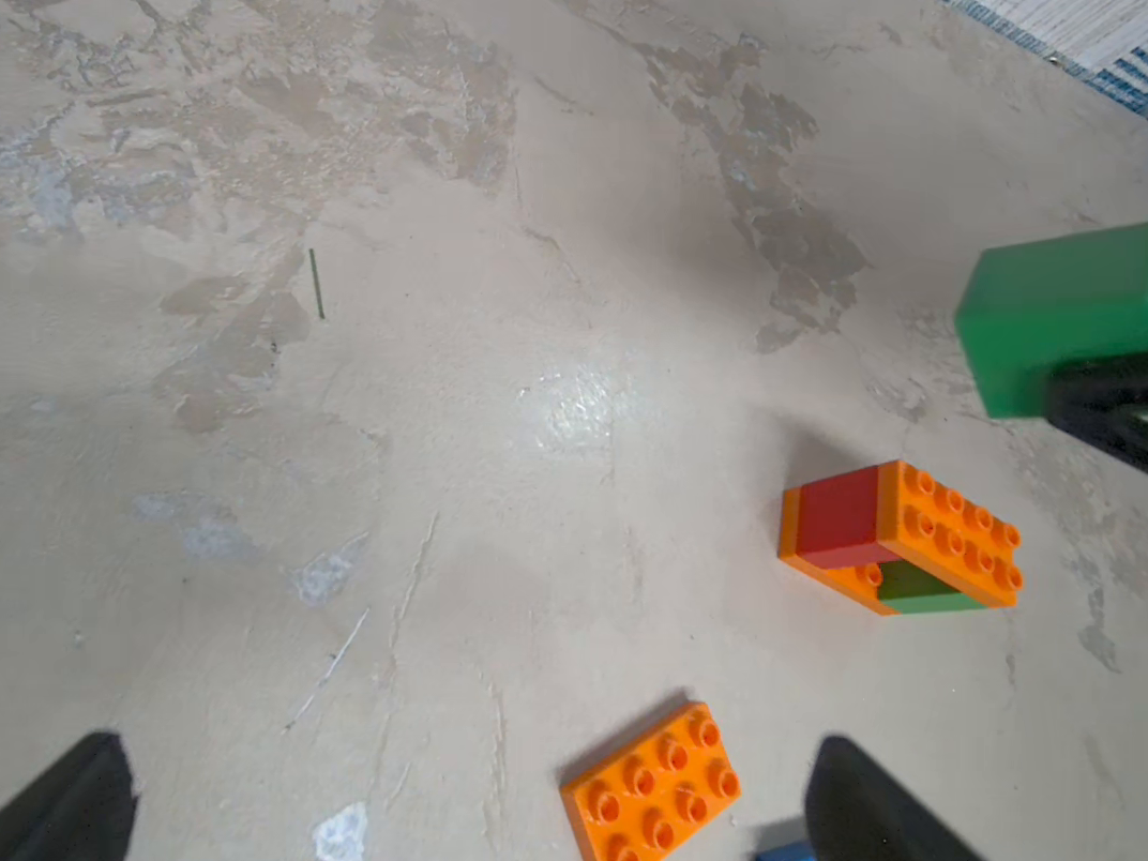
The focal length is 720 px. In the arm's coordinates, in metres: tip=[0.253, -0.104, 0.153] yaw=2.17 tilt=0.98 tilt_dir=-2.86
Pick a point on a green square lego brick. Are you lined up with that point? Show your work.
Green square lego brick: at (1073, 308)
Spot straight below the gripper: (275, 748)
Gap right in the picture ≈ 0.150 m
Gap up in the picture ≈ 0.090 m
Picture right, in the arm's axes = (cos(yaw), sin(yaw)) = (cos(2.17), sin(2.17)) = (-0.564, 0.826)
Picture up, in the arm's axes = (-sin(yaw), cos(yaw)) = (-0.826, -0.564)
Move = gap right × picture right + gap up × picture up = 0.150 × (-0.564, 0.826) + 0.090 × (-0.826, -0.564) = (-0.159, 0.073) m
Goal = tip + move = (0.253, -0.104) + (-0.159, 0.073) = (0.094, -0.031) m
Length of the move = √((-0.159)² + 0.073²) = 0.175 m
Lined up (within 0.02 m)? 0.175 ≥ 0.02, so no
